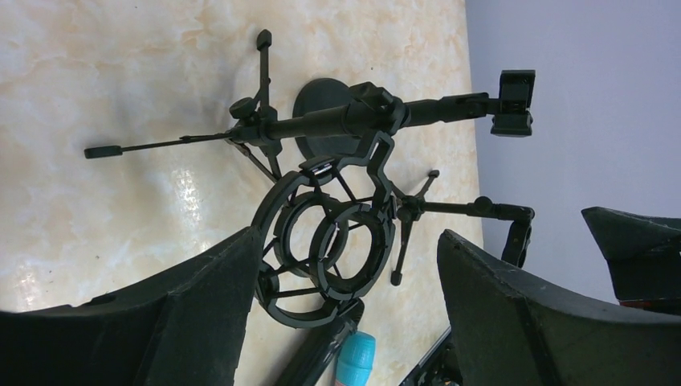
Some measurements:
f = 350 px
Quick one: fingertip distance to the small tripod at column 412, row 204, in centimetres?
36.8 cm
